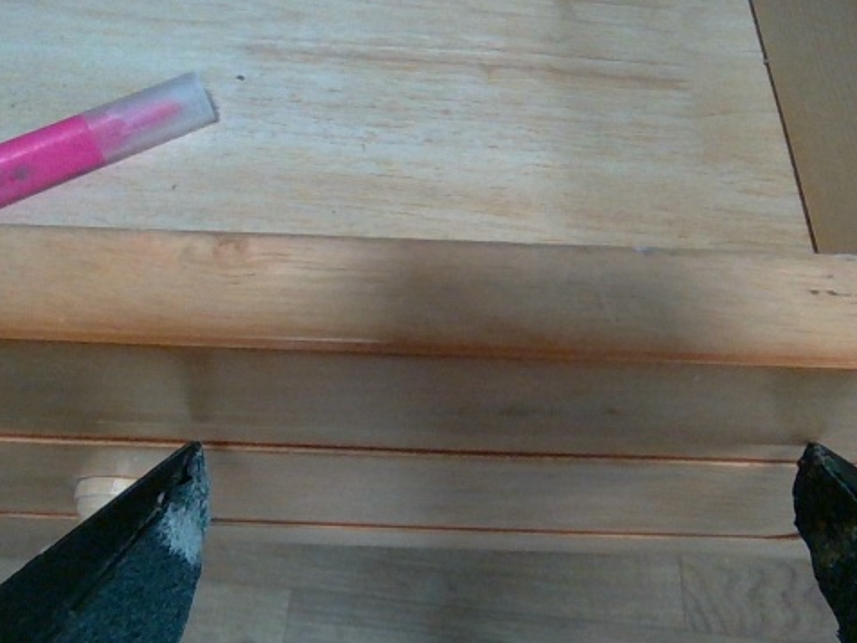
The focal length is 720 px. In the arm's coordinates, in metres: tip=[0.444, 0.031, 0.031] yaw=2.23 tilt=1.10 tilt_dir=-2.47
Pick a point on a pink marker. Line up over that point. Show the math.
Pink marker: pixel (26, 170)
Spot straight below the gripper: (488, 459)
Gap right in the image ≈ -0.125 m
Gap up in the image ≈ 0.103 m
Image right, in the arm's axes = (cos(yaw), sin(yaw)) = (cos(2.23), sin(2.23)) = (-0.612, 0.790)
Image up, in the arm's axes = (-sin(yaw), cos(yaw)) = (-0.790, -0.612)
Move = gap right × image right + gap up × image up = -0.125 × (-0.612, 0.790) + 0.103 × (-0.790, -0.612) = (-0.005, -0.162) m
New position = tip + move = (0.444, 0.031) + (-0.005, -0.162) = (0.439, -0.131) m
Length of the move = √((-0.005)² + (-0.162)²) = 0.162 m
Lined up already (within 0.02 m)? 0.162 ≥ 0.02, so no
